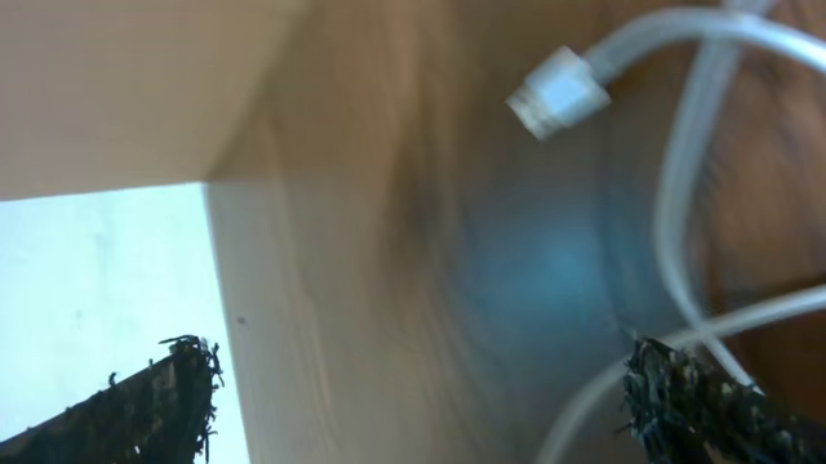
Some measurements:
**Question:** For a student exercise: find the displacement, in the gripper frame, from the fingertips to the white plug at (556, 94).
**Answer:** Right: 4.3 cm, then up: 5.6 cm, then forward: 5.7 cm

